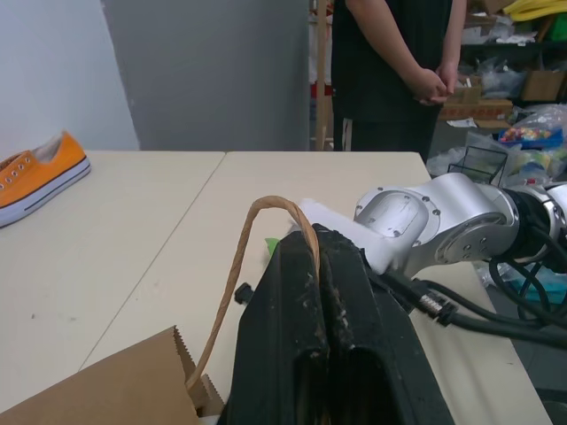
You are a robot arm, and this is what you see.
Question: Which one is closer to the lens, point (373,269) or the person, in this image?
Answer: point (373,269)

